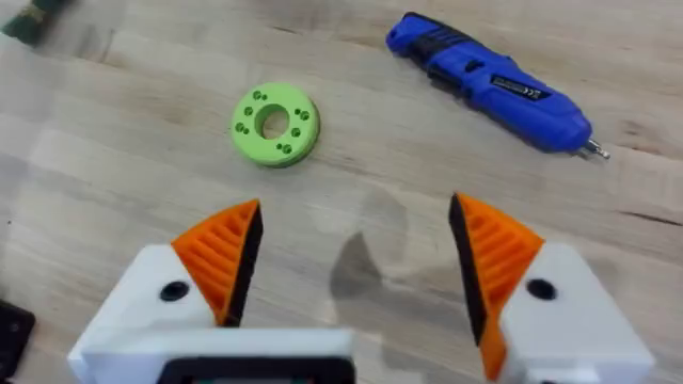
the spot at (33, 111) vs the spot at (642, 332) nearer camera ... the spot at (642, 332)
the spot at (558, 44) vs the spot at (644, 271) nearer camera ... the spot at (644, 271)
the green disc near (275, 124) depth estimate ... 41.8 cm
the spot at (101, 232) observed depth ... 42.9 cm
the spot at (98, 117) depth estimate ... 45.8 cm
